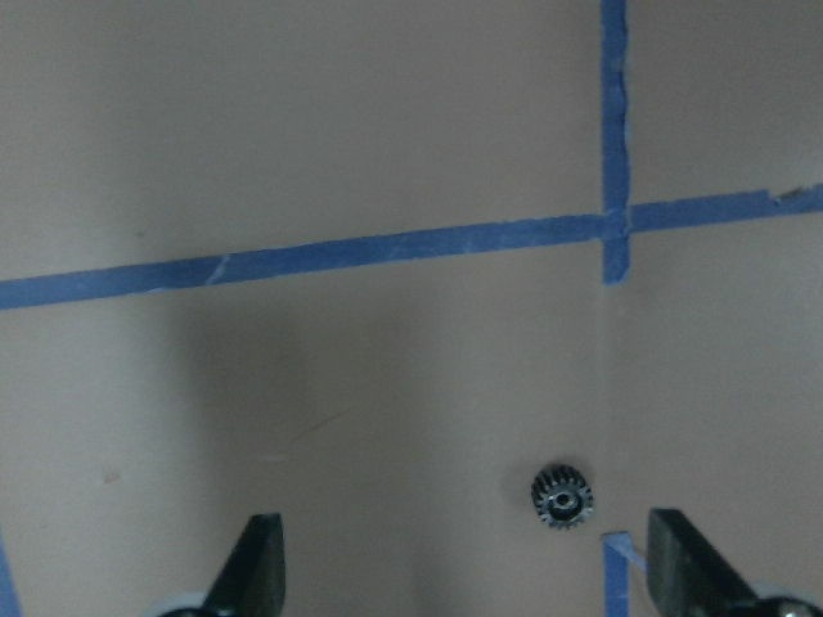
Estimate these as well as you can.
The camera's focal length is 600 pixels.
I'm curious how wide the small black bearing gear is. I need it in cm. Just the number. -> 2.2
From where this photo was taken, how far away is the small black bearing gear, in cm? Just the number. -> 22.8
